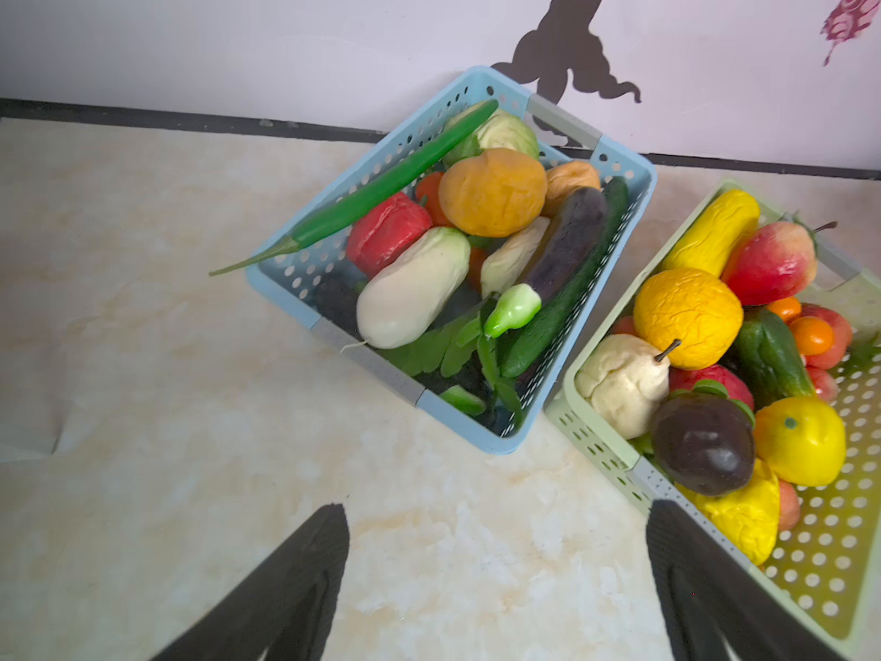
Q1. If the camera swivels sideways, in which direction, right or left, is the light blue basket at (627, 166) lost before it is ever centred?
A1. Left

Q2. A crop window starts centred on the image; to bring it closer to the light blue basket at (627, 166), should it slide right or left?
A2. Right

Q3. If the pale green basket at (875, 458) were knocked straight sideways toward the farther of the photo's left and right edges, which edge would it head for, right or left?
A3. Left

Q4. Between saying the pale green basket at (875, 458) is on the photo's right and saying it is on the photo's left, which is the mistake, the second or the first?
A4. The second

